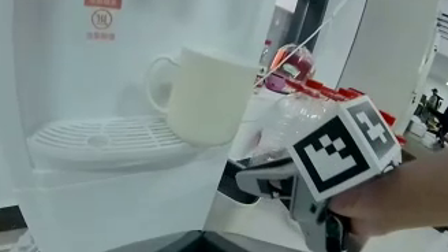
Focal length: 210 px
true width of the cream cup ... 10.7 cm
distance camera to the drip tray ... 18.7 cm
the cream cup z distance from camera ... 18.8 cm
